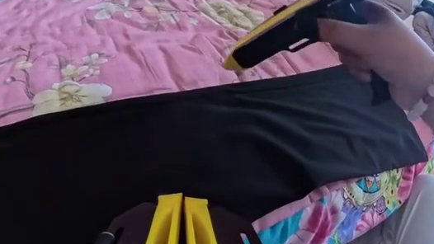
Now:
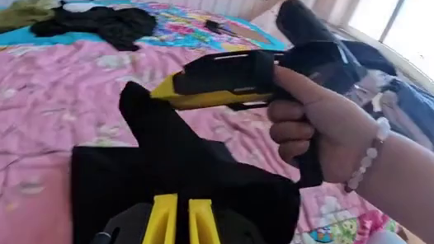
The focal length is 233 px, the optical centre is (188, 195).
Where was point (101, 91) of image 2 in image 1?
[68, 24]
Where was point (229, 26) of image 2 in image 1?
out of view
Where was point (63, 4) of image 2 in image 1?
out of view
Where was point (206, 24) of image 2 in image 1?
out of view
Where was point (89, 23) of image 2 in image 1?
out of view
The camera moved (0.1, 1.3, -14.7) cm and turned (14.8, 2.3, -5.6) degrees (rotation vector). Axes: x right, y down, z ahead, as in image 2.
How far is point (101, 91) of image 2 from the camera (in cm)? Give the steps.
Same point in image 1: (68, 24)
Lens distortion: too large to triangulate
Depth ~ 61.7 cm
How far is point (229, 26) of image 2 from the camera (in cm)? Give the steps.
Same point in image 1: out of view, so can't triangulate
Depth ~ 155.6 cm
